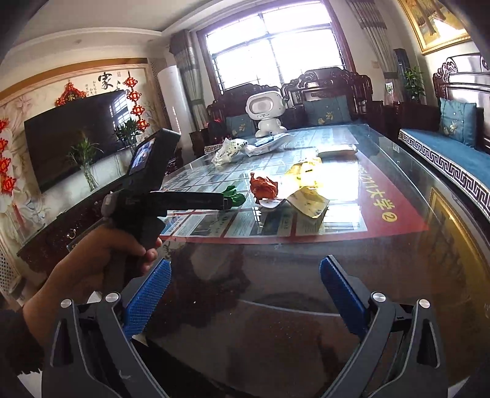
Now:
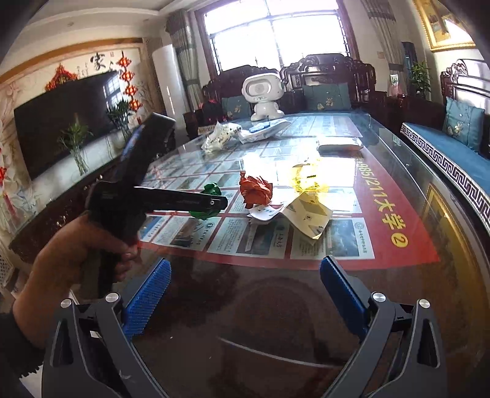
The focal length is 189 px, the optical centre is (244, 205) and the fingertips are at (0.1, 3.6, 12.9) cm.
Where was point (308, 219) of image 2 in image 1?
[308, 205]
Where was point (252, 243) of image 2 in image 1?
[263, 227]
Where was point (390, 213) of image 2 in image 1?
[380, 198]
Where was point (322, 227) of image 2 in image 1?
[320, 210]
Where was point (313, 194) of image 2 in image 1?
[312, 188]
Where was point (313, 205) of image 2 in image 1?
[313, 195]
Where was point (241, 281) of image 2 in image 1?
[255, 255]
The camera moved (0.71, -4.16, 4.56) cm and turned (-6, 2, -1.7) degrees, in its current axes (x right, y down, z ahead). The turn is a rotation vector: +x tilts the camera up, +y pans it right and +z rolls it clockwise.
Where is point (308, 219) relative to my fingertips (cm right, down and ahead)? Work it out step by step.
Same point in image 1: (308, 205)
Lens distortion: small
Without the rotation = (308, 205) rotated by (6, -2, 1.7) degrees = (301, 187)
Parallax in y = 187 - 219 = -32 px
Pixels from centre = 187 - 205 = -18 px
Depth = (focal length * move down - pixels from centre * move ahead) / parallax = (189 * (-4.16) - (-18) * 4.56) / (-32) = (-786.24 - (-82.08)) / (-32) = -704.16 / (-32) = 22.0 cm
Right of the camera ~ 7.8 cm
Down from the camera ~ 1.7 cm
Offset = (right, down, depth) - fingertips = (7.8, 1.7, 22.0) - (0.1, 3.6, 12.9) = (7.7, -1.9, 9.1) cm
Between the fingers? no
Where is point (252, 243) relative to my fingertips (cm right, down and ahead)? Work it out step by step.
Same point in image 1: (263, 227)
Lens distortion: small
Without the rotation = (263, 227) rotated by (6, -2, 1.7) degrees = (256, 208)
Parallax in y = 208 - 243 = -35 px
Pixels from centre = 208 - 205 = 3 px
Depth = (focal length * move down - pixels from centre * move ahead) / parallax = (189 * (-4.16) - 3 * 4.56) / (-35) = (-786.24 - 13.68) / (-35) = -799.92 / (-35) = 22.9 cm
Right of the camera ~ 1.1 cm
Down from the camera ~ 4.7 cm
Offset = (right, down, depth) - fingertips = (1.1, 4.7, 22.9) - (0.1, 3.6, 12.9) = (1.0, 1.1, 10.0) cm
Between the fingers? no
